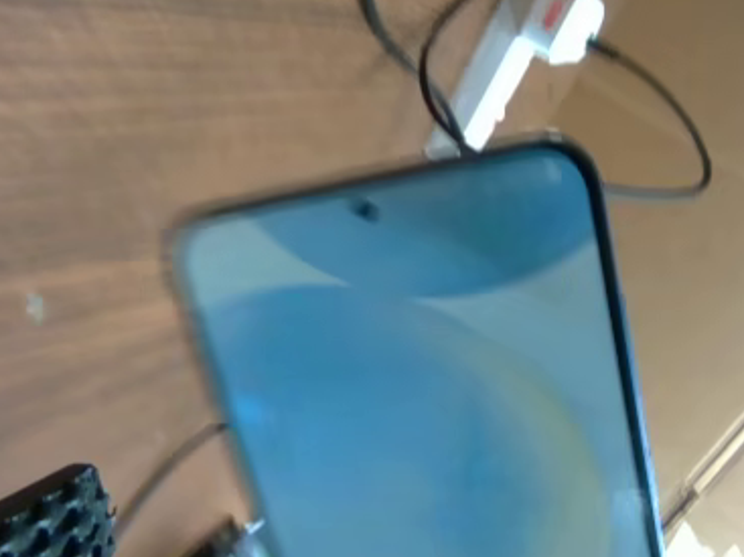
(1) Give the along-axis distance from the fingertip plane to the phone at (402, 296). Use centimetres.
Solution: 3.6 centimetres.
